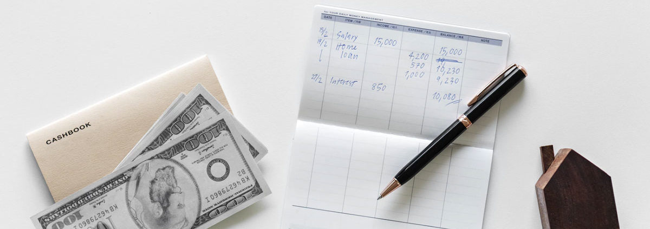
Is the black ballpoint pen less than 17 cm from the camera? (yes/no)
No.

does the pen clip sit further than 94 cm away from the lens
(yes/no)
No.

Could you tell me how far apart the black ballpoint pen seen at [460, 123] and the 100 dollar bill seen at [188, 122] really are? Tell me briefly.
approx 19.8 cm

Depth estimate for the 100 dollar bill seen at [188, 122], please. Tell me briefly.
The depth is 37.4 cm.

